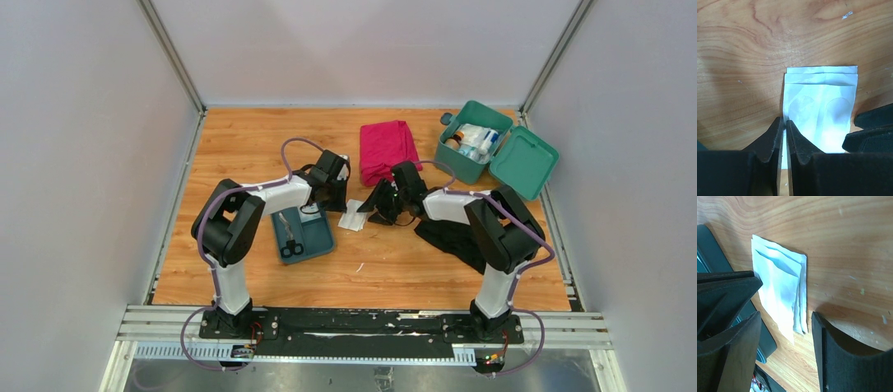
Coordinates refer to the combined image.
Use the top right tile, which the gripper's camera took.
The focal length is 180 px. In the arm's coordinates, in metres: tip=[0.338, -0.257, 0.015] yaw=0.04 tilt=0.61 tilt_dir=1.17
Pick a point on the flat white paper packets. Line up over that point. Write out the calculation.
Flat white paper packets: pixel (820, 110)
Where the gripper would land: (782, 120)
Error right in the picture: about 0.032 m
Error up in the picture: about 0.008 m
Picture right, in the arm's axes = (cos(yaw), sin(yaw)) = (cos(0.04), sin(0.04)) = (0.999, 0.040)
Picture up, in the arm's axes = (-sin(yaw), cos(yaw)) = (-0.040, 0.999)
Move = error right * picture right + error up * picture up = 0.032 * (0.999, 0.040) + 0.008 * (-0.040, 0.999) = (0.032, 0.009) m
Target = tip + move = (0.338, -0.257) + (0.032, 0.009) = (0.370, -0.248) m
Distance to move = sqrt(0.032^2 + 0.009^2) = 0.033 m
Lined up already (within 0.02 m)? 0.033 >= 0.02, so no
